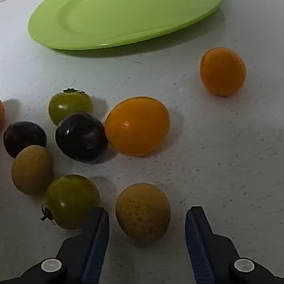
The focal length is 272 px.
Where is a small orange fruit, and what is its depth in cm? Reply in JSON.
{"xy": [222, 71], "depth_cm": 16.2}
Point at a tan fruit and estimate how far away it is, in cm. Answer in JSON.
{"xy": [143, 212], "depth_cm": 11.5}
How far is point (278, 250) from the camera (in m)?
0.114
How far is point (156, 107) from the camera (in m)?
0.146
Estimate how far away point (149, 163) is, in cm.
15.6
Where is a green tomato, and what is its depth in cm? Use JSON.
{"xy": [71, 201], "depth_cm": 12.4}
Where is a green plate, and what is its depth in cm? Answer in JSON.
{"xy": [55, 24], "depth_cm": 26.2}
